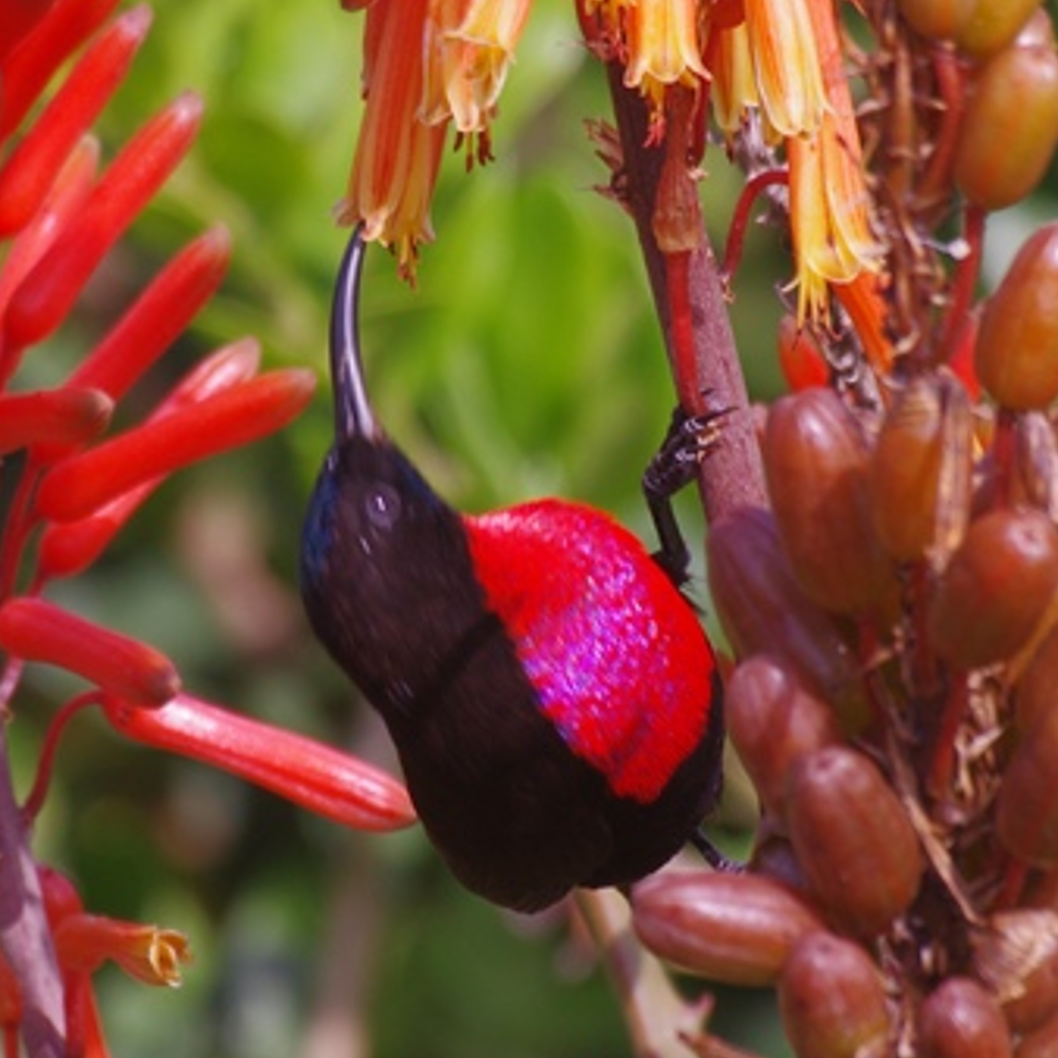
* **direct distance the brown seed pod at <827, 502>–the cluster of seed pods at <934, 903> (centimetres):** 5.0
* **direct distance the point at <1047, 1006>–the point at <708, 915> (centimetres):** 3.9
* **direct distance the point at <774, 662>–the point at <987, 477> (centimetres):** 3.0
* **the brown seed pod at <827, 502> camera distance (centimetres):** 51.5
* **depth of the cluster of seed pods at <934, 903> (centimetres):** 53.7
